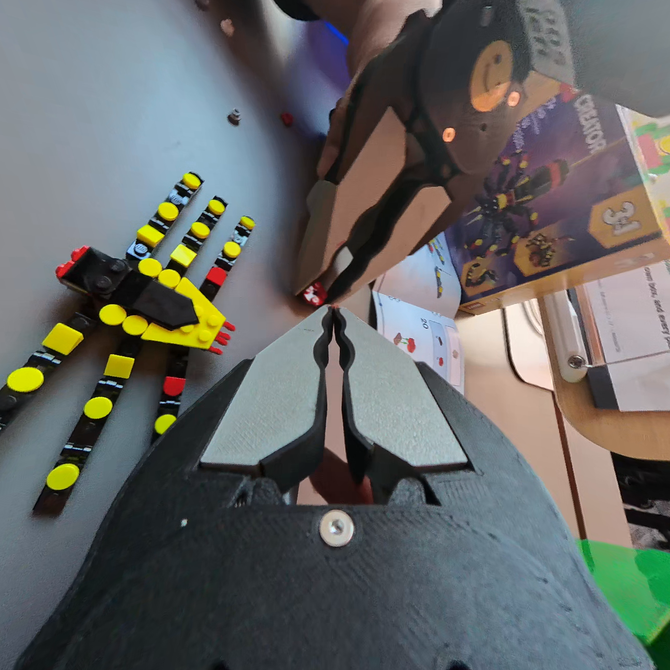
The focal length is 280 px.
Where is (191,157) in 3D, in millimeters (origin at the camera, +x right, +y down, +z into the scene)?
(-81, -101, 159)

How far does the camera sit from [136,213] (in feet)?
0.450

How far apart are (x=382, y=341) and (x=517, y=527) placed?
0.065 m

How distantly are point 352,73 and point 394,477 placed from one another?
222mm

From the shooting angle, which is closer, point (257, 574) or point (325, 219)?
point (257, 574)

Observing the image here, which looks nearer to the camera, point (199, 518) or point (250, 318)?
point (199, 518)

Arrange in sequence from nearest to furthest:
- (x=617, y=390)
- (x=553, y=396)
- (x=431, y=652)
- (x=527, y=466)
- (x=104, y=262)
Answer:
(x=431, y=652) → (x=527, y=466) → (x=104, y=262) → (x=617, y=390) → (x=553, y=396)

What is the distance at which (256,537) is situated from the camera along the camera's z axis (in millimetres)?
48

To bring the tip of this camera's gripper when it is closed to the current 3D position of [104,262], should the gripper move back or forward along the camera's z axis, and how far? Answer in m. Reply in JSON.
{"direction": "back", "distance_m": 0.045}

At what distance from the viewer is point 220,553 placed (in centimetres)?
4.7

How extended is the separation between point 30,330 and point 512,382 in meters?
0.378

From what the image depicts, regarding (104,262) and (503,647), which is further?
(104,262)

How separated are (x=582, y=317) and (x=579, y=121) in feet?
0.503

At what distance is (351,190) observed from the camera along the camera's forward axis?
0.140 metres

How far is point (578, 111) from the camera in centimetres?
20.8

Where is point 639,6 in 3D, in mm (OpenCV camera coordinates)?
(84, -90, 77)

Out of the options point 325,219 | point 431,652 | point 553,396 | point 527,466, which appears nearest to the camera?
point 431,652

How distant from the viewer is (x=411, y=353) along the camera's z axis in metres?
0.221

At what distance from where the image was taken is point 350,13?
0.175 meters

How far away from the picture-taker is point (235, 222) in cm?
16.6

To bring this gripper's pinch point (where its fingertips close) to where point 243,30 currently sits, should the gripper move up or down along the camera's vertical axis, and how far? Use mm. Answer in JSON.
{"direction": "up", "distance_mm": 205}

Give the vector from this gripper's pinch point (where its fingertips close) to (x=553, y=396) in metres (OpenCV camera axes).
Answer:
(0.283, 0.093, 0.211)

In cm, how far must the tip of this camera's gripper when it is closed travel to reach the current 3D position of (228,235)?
7.5

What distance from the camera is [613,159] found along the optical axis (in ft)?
0.619

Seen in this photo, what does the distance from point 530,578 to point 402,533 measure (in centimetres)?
2.0

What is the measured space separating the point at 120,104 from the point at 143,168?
0.116 ft

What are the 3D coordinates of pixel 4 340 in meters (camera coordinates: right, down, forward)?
(-0.121, 0.002, 0.103)
